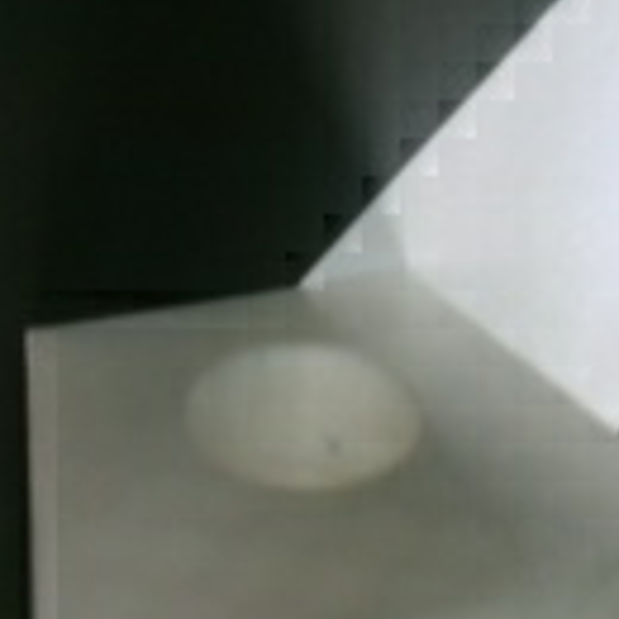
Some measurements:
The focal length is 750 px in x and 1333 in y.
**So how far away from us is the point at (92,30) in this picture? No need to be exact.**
91 mm.

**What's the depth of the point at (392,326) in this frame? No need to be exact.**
101 mm.

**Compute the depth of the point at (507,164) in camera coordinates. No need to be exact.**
120 mm.

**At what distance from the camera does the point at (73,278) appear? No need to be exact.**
99 mm.

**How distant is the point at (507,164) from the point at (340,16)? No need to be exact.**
33 mm.

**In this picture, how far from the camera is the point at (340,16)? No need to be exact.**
103 mm.

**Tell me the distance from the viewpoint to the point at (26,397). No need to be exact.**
102 mm.

